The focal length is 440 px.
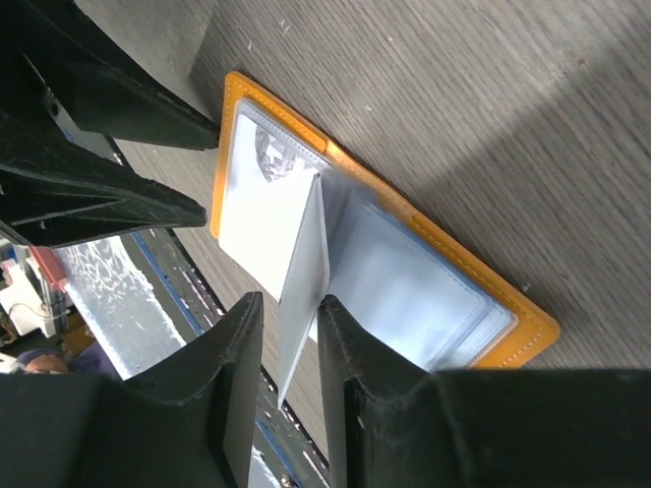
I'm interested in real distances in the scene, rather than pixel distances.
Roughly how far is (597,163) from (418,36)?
0.192ft

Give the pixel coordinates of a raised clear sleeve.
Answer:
[302,250]

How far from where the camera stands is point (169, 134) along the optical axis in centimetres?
20.8

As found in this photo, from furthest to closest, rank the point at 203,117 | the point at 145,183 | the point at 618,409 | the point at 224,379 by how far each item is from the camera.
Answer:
1. the point at 203,117
2. the point at 145,183
3. the point at 224,379
4. the point at 618,409

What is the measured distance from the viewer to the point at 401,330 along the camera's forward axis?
0.583 ft

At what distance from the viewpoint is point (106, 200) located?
17.6 centimetres

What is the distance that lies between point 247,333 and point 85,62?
0.142 metres

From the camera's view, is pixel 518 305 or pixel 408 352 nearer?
pixel 518 305

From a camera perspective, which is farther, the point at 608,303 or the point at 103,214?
the point at 103,214

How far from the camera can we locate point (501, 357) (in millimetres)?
153

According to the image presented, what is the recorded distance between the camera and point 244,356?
0.093 meters

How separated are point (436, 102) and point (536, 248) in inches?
2.05

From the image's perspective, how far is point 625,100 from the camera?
102 mm

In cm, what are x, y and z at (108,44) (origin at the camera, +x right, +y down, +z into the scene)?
(-9.0, -8.3, 17.7)

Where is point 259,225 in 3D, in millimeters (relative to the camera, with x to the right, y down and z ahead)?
(-32, -9, 212)

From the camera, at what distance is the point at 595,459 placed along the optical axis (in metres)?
0.032

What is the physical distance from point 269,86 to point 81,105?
91 millimetres

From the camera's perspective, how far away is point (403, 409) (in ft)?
0.143
